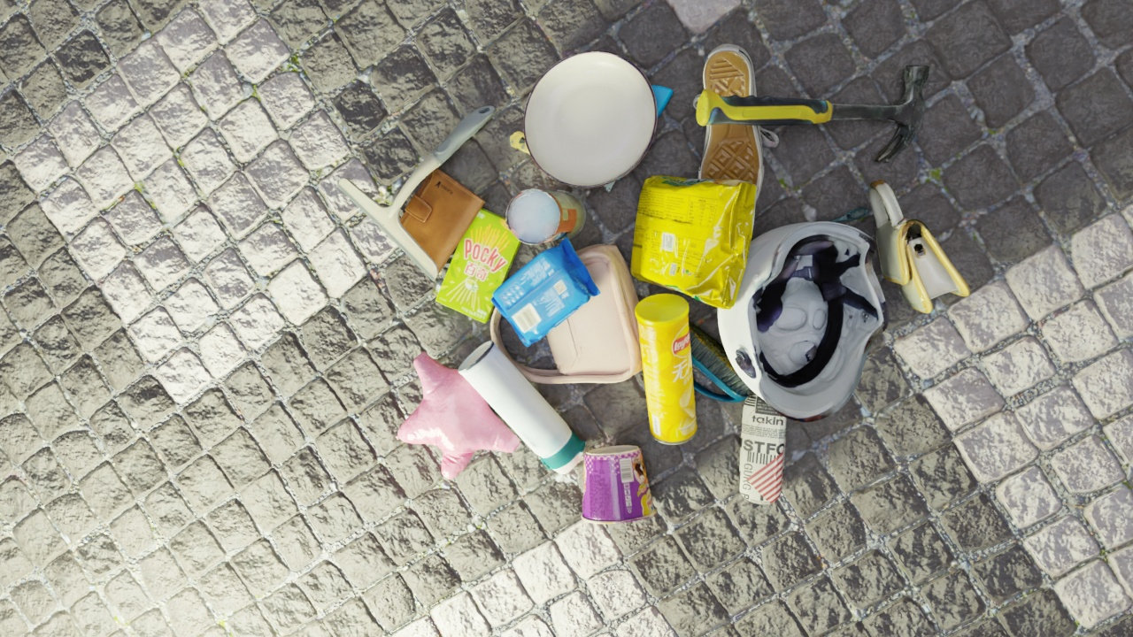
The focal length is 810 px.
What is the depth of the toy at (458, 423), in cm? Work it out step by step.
Opposite edges: (417, 355), (510, 452)
Actual size across the view ≈ 20.3 cm
Size in pixels = √((510 - 417)² + (452 - 355)²) = 134 px
Distance from the camera = focal length × actual size / size in pixels = 810 × 20.3 / 134 = 122.7 cm
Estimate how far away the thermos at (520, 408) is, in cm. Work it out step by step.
Opposite edges: (471, 352), (575, 466)
Actual size across the view ≈ 22.7 cm
Size in pixels = √((575 - 471)² + (466 - 352)²) = 154 px
Distance from the camera = focal length × actual size / size in pixels = 810 × 22.7 / 154 = 119.4 cm
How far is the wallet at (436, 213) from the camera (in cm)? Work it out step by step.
Opposite edges: (463, 185), (418, 246)
Actual size across the view ≈ 11.2 cm
Size in pixels = √((463 - 418)² + (246 - 185)²) = 76 px
Distance from the camera = focal length × actual size / size in pixels = 810 × 11.2 / 76 = 119.4 cm
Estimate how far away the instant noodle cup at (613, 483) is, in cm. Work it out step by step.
Opposite edges: (617, 445), (617, 521)
Actual size across the view ≈ 11.2 cm
Size in pixels = 521 - 445 = 76 px
Distance from the camera = focal length × actual size / size in pixels = 810 × 11.2 / 76 = 119.4 cm
